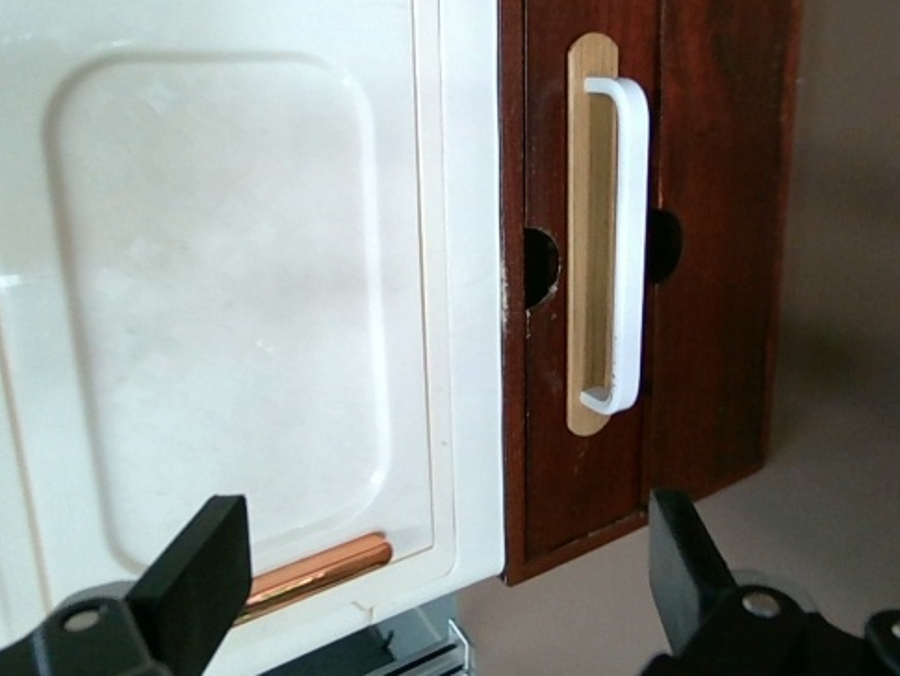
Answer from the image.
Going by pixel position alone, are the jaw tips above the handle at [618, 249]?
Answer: no
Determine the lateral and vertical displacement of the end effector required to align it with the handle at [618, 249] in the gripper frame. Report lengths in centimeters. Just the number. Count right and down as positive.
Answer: (7.0, -1.8)
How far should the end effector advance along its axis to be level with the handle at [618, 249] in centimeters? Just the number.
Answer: 18.0
